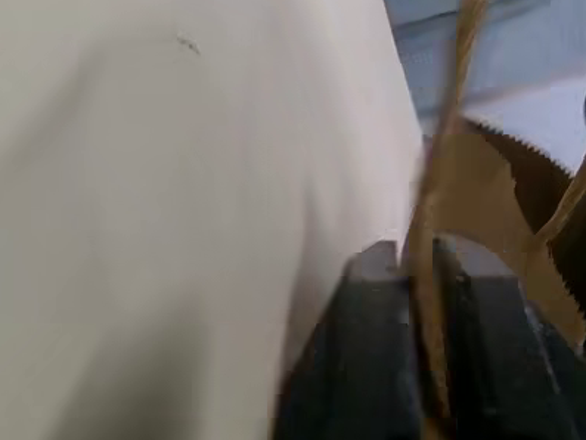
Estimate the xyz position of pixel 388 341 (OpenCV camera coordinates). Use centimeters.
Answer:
(1.1, 1.4, 6.7)

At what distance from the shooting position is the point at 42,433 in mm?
77

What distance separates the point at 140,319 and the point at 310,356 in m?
0.036

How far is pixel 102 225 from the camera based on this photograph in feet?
0.307

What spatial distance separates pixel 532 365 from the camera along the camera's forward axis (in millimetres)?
63

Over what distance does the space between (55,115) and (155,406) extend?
0.047 m

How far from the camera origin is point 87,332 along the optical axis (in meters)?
0.086

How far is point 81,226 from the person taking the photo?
0.294 ft

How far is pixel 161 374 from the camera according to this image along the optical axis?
0.097 m

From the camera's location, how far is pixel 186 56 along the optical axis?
13.2cm

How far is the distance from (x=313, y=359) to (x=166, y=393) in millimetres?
36

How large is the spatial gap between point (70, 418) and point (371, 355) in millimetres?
42

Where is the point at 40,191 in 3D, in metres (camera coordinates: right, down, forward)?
(-0.035, -0.004, 0.084)

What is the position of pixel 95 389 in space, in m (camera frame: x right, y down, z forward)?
(-0.027, 0.023, 0.085)

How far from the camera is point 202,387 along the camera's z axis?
10.5 centimetres

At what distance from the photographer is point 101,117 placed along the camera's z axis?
0.099 metres

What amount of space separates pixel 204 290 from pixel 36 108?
4.4 cm

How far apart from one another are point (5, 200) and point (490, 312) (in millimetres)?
63
